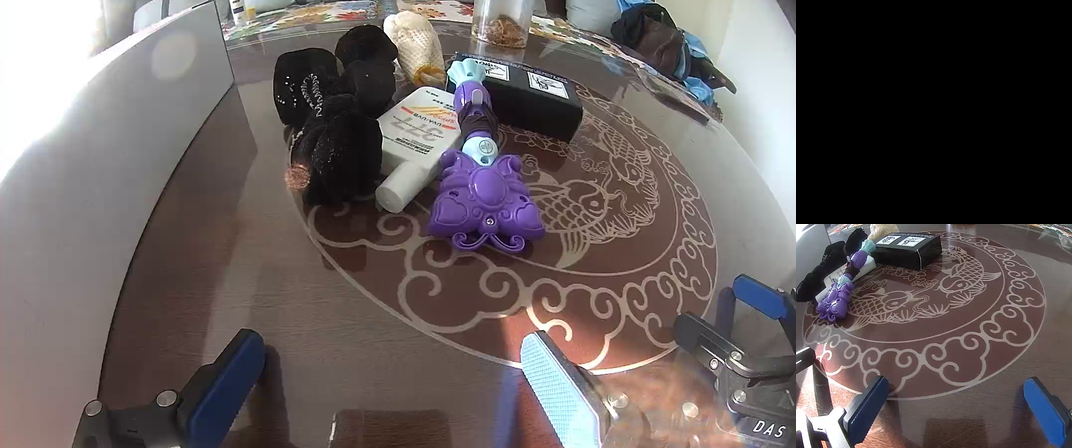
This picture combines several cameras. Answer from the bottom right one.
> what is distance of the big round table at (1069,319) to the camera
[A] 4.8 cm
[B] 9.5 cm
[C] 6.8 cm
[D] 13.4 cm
D
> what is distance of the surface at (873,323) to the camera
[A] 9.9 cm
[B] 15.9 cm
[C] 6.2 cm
B
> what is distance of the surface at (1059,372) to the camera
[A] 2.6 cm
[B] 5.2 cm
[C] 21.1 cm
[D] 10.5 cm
D
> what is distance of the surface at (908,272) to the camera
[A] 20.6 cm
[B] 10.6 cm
A
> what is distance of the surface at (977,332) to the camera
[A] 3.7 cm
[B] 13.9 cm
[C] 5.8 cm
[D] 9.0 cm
B
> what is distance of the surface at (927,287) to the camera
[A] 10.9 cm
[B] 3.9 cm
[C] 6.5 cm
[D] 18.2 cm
D
